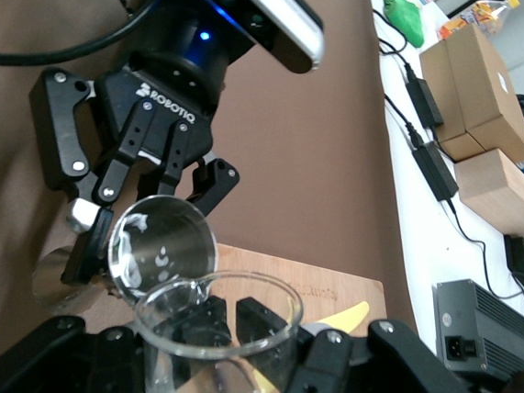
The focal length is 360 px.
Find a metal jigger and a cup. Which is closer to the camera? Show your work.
Metal jigger: pixel (161, 241), depth ≈ 16.3 cm
Cup: pixel (218, 332), depth ≈ 12.3 cm
Compare the depths: 12.3 < 16.3
Closer: cup
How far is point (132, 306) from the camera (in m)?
0.14
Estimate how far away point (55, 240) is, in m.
0.24
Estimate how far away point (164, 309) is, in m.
0.13
